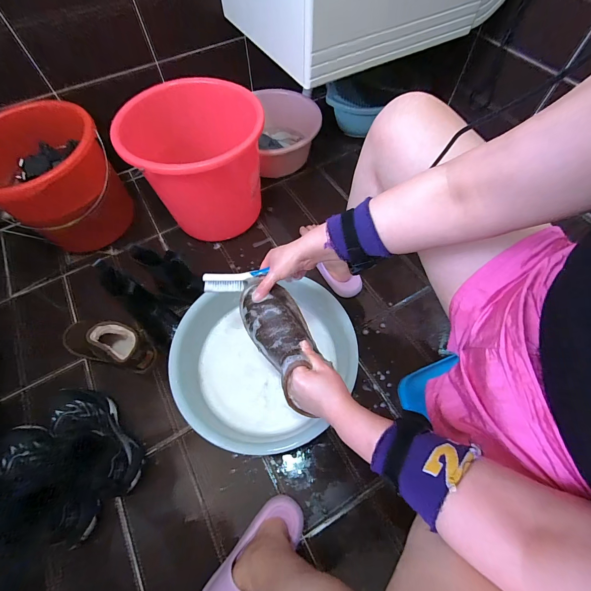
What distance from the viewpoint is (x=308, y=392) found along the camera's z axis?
1.387 feet

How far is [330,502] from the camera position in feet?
2.06

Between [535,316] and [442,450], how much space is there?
0.632 ft

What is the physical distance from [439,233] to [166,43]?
1.06m

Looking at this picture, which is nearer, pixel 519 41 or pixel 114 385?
pixel 114 385

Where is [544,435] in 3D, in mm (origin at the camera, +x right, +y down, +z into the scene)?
(260, 146, 312)

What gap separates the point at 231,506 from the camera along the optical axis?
620 millimetres

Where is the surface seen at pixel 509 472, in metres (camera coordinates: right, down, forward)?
(0.213, 0.177, 0.299)

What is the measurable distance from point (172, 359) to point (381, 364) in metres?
0.50

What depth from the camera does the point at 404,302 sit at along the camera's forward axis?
2.730ft

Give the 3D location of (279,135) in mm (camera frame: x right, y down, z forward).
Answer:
(-60, -608, 1138)

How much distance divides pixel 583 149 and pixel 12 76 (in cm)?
129.0

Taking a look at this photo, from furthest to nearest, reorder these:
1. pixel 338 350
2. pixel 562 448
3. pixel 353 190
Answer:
1. pixel 338 350
2. pixel 353 190
3. pixel 562 448

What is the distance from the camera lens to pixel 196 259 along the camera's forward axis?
94.5 cm

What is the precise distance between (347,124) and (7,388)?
4.297 feet

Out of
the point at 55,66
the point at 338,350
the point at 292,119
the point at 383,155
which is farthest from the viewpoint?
the point at 292,119

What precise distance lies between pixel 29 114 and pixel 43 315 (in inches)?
21.78

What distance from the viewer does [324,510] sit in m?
0.62

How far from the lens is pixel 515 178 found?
0.28 meters

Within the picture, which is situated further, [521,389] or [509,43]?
[509,43]

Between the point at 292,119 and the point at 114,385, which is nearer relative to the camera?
the point at 114,385

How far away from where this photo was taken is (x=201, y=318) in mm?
711

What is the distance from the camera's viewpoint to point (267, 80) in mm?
1083
